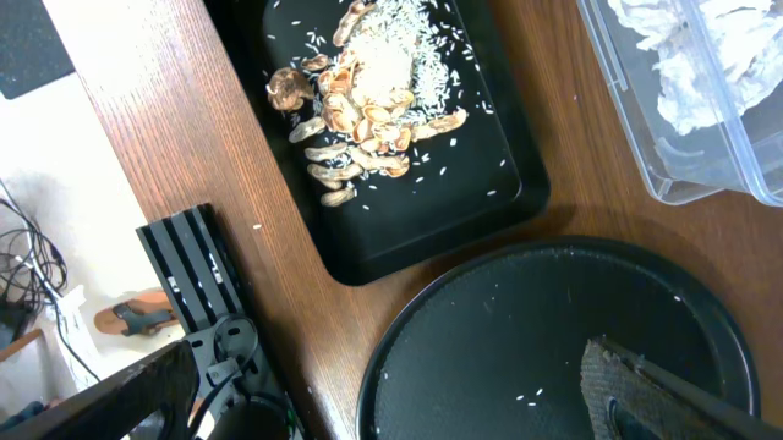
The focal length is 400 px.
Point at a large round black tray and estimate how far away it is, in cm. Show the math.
Pixel: (514, 307)
Endpoints: (383, 337), (743, 337)
Apparent size = 743 − 383 = 360 px
Physical size ≈ 31.9 cm
Distance = focal length × physical size ÷ apparent size = 400 × 31.9 ÷ 360 = 35.4 cm
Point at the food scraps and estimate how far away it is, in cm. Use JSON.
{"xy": [368, 98], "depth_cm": 32.7}
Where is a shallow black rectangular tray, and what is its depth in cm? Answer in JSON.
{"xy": [410, 230], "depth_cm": 35.2}
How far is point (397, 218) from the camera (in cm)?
35.0
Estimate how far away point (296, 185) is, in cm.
33.0
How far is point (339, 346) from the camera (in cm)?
37.1
